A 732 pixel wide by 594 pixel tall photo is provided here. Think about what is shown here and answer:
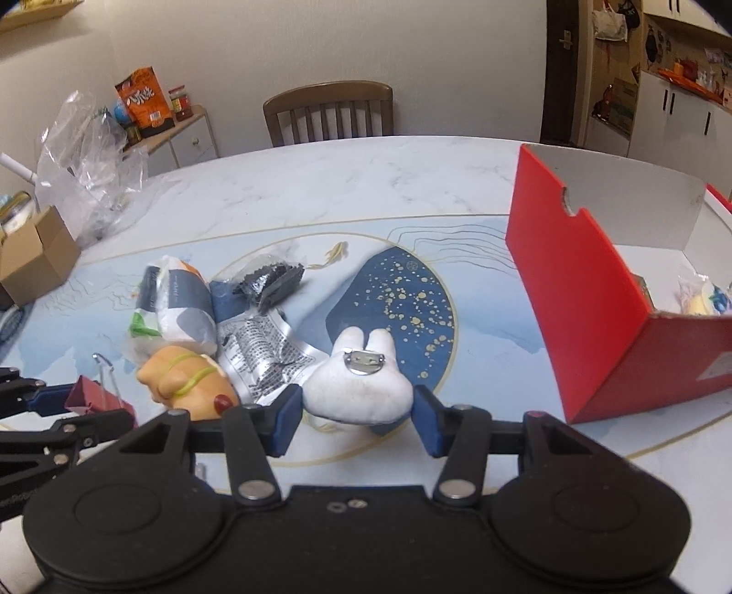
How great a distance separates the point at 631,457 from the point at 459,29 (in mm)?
1258

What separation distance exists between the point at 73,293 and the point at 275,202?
1.074ft

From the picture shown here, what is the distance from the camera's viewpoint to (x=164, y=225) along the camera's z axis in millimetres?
440

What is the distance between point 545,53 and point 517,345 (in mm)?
1262

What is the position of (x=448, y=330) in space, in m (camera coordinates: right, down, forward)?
(0.069, 0.014, 0.256)

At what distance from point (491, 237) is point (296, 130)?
103.5 centimetres

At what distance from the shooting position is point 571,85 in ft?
6.586

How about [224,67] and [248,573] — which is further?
[224,67]

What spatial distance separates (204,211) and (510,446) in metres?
0.487

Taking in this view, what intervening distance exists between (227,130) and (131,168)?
2.267 feet

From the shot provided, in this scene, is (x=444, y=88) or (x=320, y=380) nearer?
(x=320, y=380)

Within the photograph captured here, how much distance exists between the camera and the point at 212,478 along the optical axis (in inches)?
7.40

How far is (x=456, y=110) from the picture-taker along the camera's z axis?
1052 millimetres

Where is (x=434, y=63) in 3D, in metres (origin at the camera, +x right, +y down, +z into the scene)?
(0.263, -0.860, 0.926)

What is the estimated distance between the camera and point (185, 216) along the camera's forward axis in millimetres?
449

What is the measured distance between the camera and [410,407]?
140 mm

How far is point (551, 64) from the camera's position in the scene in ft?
6.264

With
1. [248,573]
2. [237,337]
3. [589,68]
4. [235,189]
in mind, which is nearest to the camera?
[248,573]

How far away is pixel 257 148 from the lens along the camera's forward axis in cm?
118.0

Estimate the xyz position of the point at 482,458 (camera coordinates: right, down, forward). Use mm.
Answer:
(28, 33, 68)

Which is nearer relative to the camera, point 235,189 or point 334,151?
point 235,189

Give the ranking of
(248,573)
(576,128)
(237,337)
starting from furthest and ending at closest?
(576,128) → (237,337) → (248,573)

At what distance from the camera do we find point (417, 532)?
0.147ft
